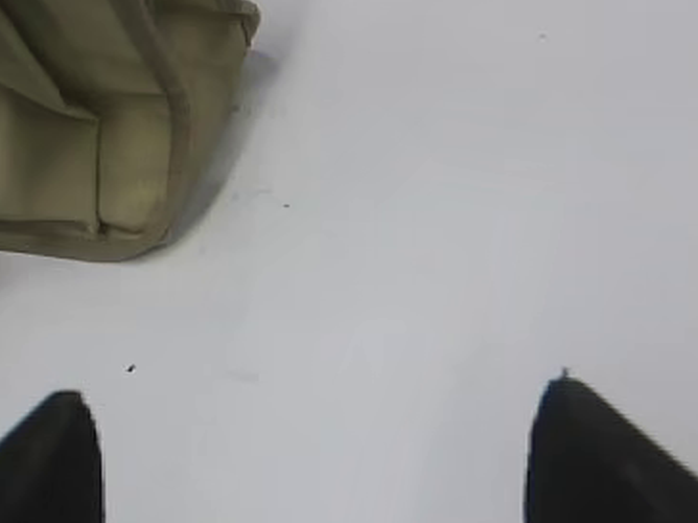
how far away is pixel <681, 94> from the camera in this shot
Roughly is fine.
45 centimeters
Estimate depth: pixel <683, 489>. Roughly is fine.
9 centimeters
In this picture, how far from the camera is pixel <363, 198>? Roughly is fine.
43 centimeters
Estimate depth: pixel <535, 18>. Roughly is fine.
49 centimeters
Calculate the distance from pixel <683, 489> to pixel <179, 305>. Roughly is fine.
32 centimeters
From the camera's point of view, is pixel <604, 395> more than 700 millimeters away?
no
